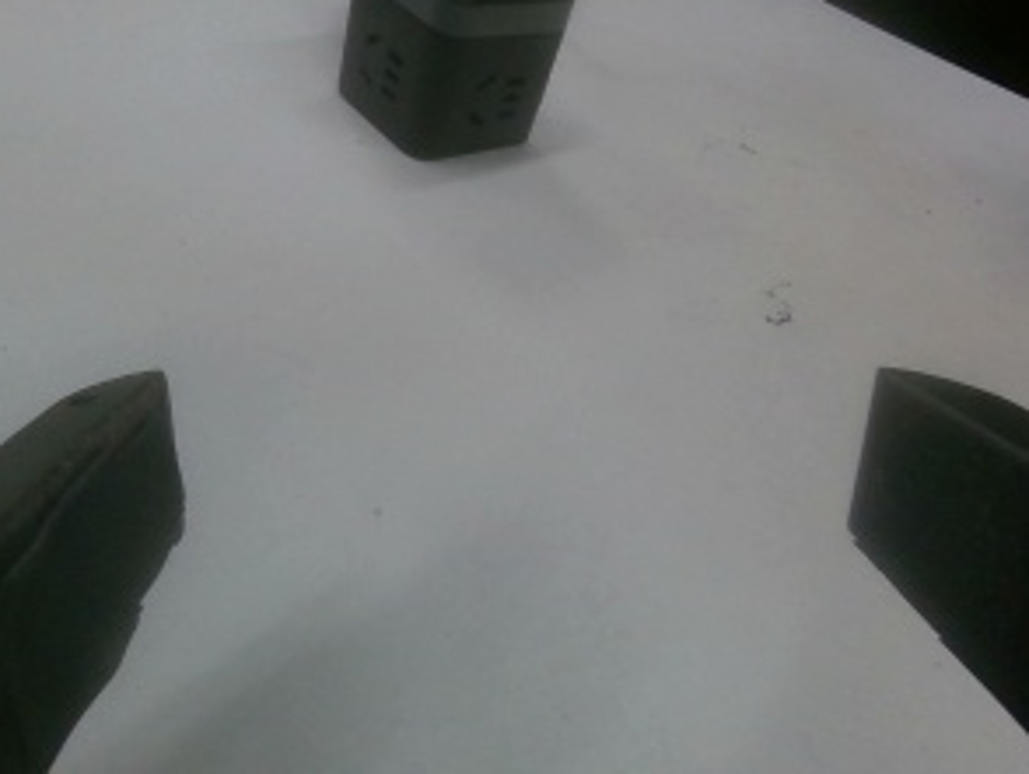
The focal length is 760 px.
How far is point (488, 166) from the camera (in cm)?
27.7
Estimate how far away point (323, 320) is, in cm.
19.9
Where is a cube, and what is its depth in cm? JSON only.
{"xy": [453, 68], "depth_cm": 24.6}
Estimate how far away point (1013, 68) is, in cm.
58.5
